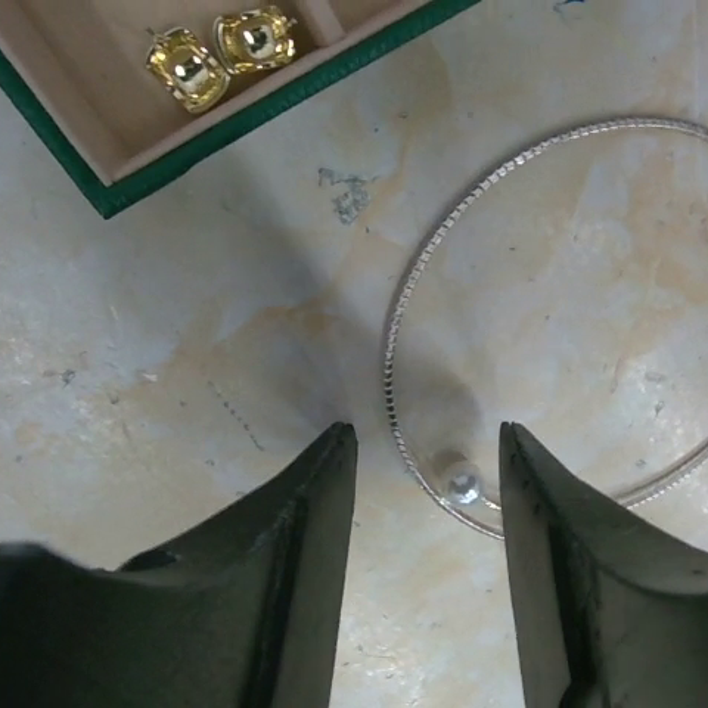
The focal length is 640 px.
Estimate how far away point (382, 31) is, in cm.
9.8
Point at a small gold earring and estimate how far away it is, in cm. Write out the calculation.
Position in the image: (251, 33)
Endpoints: (217, 48), (288, 33)
Size in pixels = sqrt((288 - 217)^2 + (48 - 33)^2) = 73 px
Actual size: about 1.2 cm
Distance = focal length * actual size / size in pixels = 640 * 1.2 / 73 = 10.5 cm
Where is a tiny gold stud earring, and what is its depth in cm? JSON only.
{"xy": [191, 73], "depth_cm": 10.6}
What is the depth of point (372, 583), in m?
0.176
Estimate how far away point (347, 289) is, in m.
0.138
